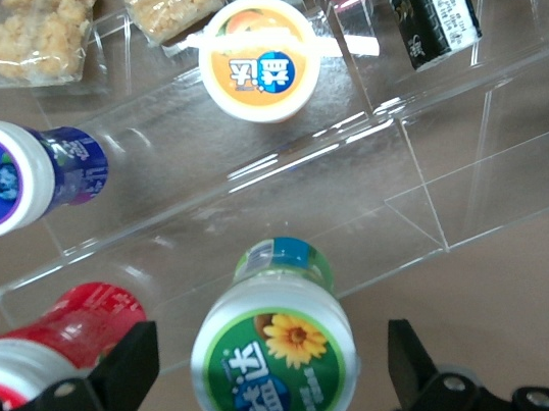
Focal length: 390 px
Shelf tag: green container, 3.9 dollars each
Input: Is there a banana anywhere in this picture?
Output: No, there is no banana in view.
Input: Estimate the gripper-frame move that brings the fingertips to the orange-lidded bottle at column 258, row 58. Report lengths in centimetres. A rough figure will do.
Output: 1 left, then 11 up, then 3 forward
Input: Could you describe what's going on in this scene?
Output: Several small, colourful plastic containers and some clear packs of a pale, crumbly-looking snack are spread around a clear plastic tray or shelf. Two black gripper fingers reach in from the bottom, with a green-labelled container between them.
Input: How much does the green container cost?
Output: 3.9 dollars
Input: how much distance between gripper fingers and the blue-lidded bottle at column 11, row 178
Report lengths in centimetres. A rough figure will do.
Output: 14
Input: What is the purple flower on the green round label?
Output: The flower on the green label is yellow, not purple.
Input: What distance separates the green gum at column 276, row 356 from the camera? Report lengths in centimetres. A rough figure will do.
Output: 12
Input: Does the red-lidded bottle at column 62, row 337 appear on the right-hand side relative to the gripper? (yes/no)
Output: No
